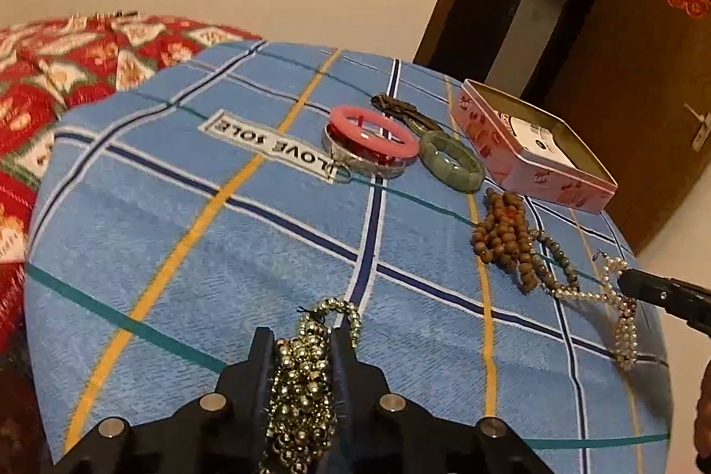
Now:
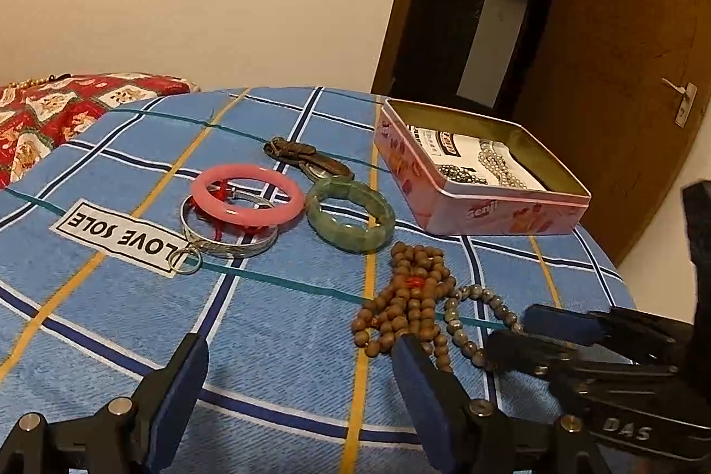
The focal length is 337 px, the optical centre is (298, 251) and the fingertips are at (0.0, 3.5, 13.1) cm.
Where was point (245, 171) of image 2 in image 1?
[367, 114]
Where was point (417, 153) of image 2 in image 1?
[498, 126]
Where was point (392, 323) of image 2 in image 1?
[501, 238]
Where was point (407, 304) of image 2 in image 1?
[508, 228]
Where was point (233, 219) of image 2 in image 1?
[374, 147]
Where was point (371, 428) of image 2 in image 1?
[497, 310]
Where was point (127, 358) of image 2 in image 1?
[321, 239]
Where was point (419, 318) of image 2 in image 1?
[516, 239]
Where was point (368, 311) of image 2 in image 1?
[483, 229]
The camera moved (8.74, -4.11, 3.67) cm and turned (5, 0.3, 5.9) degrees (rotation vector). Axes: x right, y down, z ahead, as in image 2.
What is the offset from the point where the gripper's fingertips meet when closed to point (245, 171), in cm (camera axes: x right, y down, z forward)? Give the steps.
Match in image 1: (367, 114)
Lens distortion: small
Without the rotation = (367, 114) rotated by (-5, -0.3, -5.9) degrees = (351, 141)
Parallax in x = 351 - 245 = 106 px
Pixels from centre = 351 - 298 = 53 px
Depth = (focal length × move right - pixels from centre × move ahead) / parallax = (337 × 8.74 - 53 × 3.67) / 106 = (2945.38 - 194.51) / 106 = 2750.87 / 106 = 26.0 cm
Right of the camera ≈ -4.3 cm
Down from the camera ≈ -6.3 cm
Offset = (right, down, depth) - fingertips = (-4.3, -6.3, 26.0) - (0.0, 3.5, 13.1) = (-4.3, -9.8, 12.9) cm
Between the fingers? no
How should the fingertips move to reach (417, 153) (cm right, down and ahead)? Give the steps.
Match in image 1: (498, 126)
Lens distortion: too large to triangulate
Depth by eye ≈ 24.4 cm
Right of the camera ≈ 9.3 cm
Down from the camera ≈ -7.6 cm
Offset = (right, down, depth) - fingertips = (9.3, -7.6, 24.4) - (0.0, 3.5, 13.1) = (9.3, -11.1, 11.3) cm
Between the fingers? no
